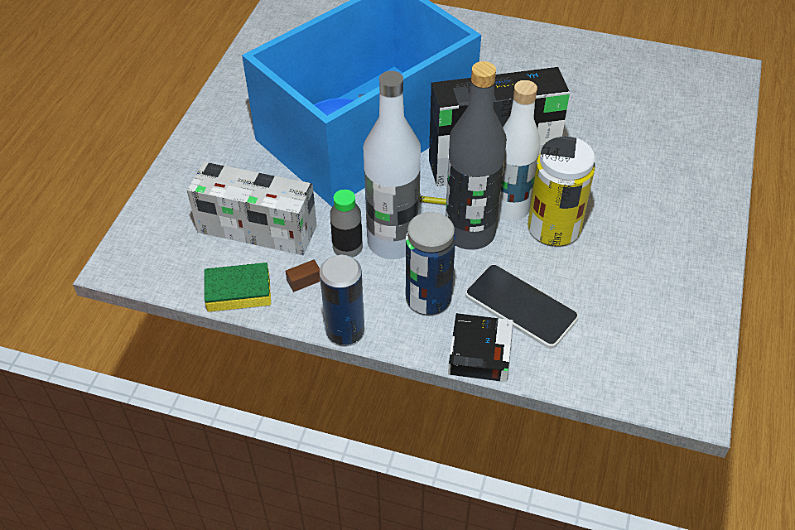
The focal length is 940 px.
camera range to the bottle at x=476, y=165: 1.24 metres
the jar at x=561, y=190 depth value: 1.28 metres
range to the can at x=342, y=299: 1.18 metres
the box at x=252, y=208 depth from viewpoint: 1.32 metres
the surface at x=527, y=145 depth from viewpoint: 1.30 metres
